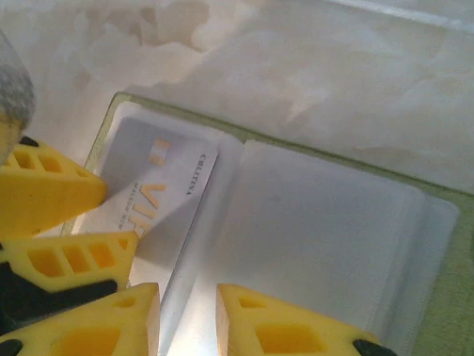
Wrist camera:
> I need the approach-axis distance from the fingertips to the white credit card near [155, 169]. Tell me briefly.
Roughly 8cm.
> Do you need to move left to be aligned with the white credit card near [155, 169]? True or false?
true
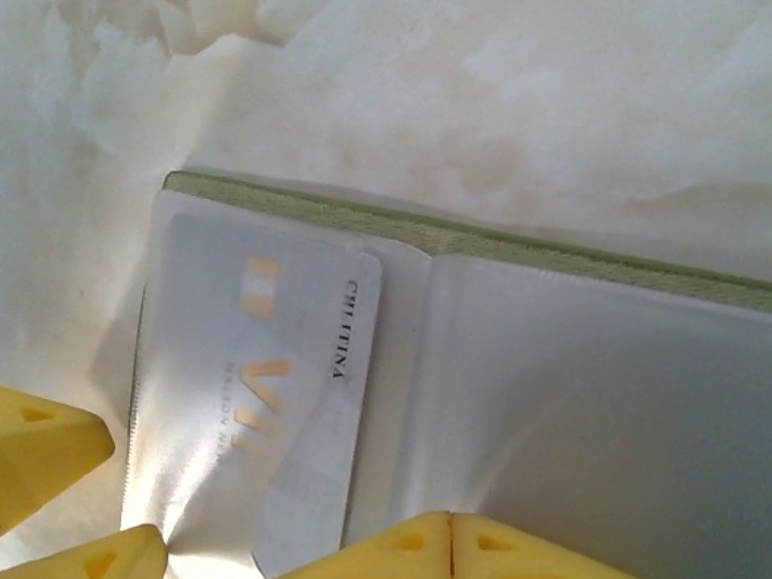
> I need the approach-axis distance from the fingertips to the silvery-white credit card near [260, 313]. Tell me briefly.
Roughly 4cm.
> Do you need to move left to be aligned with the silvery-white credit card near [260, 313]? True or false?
true
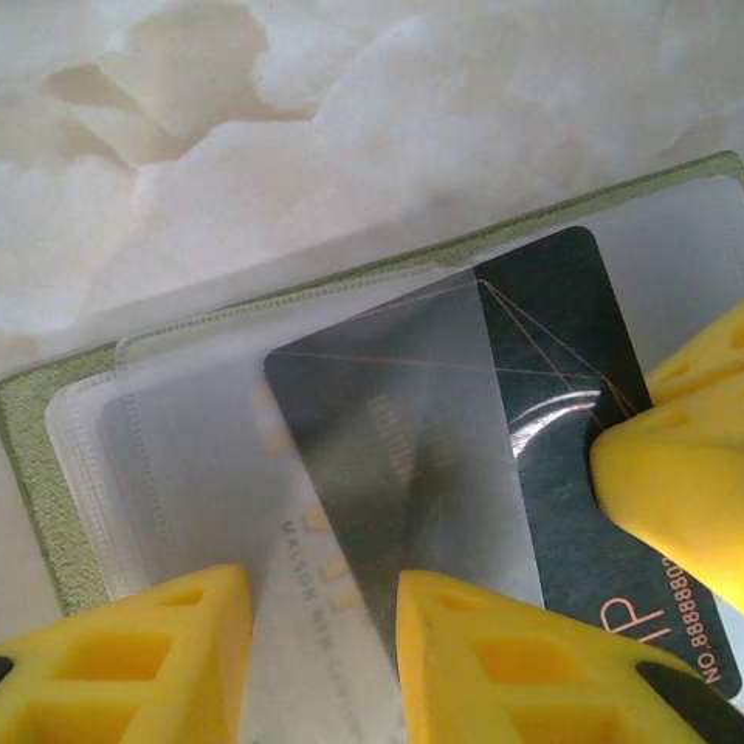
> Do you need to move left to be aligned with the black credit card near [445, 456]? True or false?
false
